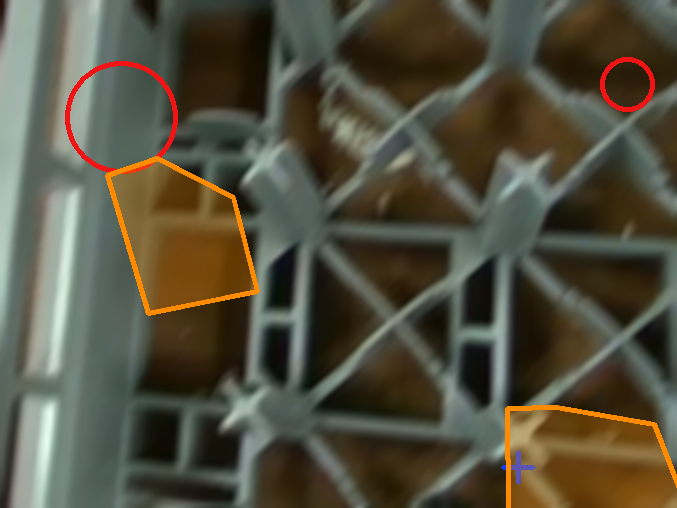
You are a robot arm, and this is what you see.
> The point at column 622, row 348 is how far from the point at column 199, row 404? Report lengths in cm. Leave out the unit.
10.8
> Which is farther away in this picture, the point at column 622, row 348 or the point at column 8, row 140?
point at column 622, row 348
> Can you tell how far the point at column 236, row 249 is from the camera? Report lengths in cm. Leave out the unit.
32.1
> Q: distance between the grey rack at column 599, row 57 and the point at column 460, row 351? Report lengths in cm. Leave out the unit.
9.4
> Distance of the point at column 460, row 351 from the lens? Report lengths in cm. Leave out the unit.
29.9
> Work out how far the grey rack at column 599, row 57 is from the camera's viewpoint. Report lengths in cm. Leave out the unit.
32.2
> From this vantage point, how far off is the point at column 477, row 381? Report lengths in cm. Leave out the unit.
30.2
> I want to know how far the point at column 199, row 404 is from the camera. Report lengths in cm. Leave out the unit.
30.0
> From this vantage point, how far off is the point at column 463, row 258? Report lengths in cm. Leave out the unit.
30.1
